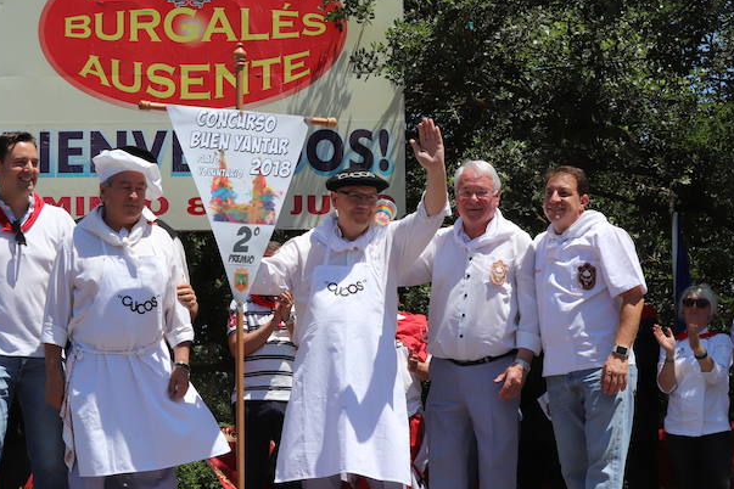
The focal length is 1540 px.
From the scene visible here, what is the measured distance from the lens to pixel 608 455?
6.88 m

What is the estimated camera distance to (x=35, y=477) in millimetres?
7014

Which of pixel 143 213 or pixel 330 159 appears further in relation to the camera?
pixel 330 159

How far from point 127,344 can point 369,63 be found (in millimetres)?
5327

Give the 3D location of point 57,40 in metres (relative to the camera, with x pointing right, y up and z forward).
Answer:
(-2.34, 1.54, 11.63)

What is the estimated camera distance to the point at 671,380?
8.63 metres

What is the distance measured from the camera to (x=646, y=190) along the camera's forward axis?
12234 mm

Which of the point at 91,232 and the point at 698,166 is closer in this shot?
the point at 91,232

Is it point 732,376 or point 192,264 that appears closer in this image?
point 732,376

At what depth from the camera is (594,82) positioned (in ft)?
36.7

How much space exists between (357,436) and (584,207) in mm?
1592

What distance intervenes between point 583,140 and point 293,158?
487cm

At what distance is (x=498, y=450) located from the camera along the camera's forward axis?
6883mm

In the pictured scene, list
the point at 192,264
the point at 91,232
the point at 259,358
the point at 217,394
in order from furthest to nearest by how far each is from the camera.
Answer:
the point at 217,394
the point at 192,264
the point at 259,358
the point at 91,232

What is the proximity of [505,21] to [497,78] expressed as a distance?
0.44 meters

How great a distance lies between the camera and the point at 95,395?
665 cm

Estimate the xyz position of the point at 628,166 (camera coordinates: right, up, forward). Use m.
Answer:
(1.94, 0.58, 11.45)

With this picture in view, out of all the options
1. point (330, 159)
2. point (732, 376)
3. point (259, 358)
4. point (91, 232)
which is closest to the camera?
point (91, 232)

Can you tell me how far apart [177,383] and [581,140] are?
5468mm

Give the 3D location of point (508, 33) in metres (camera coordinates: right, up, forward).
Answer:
(1.04, 1.56, 11.44)

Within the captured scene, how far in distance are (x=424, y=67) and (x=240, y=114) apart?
4.82m

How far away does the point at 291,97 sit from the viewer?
453 inches

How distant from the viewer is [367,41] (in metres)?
11.7
